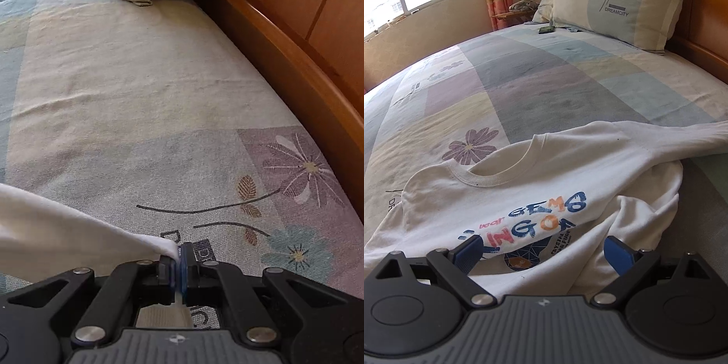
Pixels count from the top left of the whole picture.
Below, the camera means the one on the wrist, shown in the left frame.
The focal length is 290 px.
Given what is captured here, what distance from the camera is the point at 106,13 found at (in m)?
0.424

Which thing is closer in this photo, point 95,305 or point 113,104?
point 95,305

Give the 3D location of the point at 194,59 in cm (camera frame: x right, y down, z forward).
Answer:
(1.7, -16.5, 36.8)

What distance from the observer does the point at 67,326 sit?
0.063 m

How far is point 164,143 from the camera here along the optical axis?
274mm

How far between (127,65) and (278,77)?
19.6cm

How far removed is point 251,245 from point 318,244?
6.7 cm

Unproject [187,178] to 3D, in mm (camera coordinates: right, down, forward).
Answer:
(4, -3, 254)

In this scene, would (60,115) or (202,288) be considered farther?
(60,115)

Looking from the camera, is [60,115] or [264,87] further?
[264,87]

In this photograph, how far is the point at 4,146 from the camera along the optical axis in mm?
250

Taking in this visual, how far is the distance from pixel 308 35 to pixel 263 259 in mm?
271

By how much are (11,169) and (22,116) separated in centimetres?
7.1

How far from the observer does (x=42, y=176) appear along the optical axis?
236mm

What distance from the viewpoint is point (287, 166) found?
0.281 metres

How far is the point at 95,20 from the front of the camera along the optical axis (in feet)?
1.333

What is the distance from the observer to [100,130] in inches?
10.77
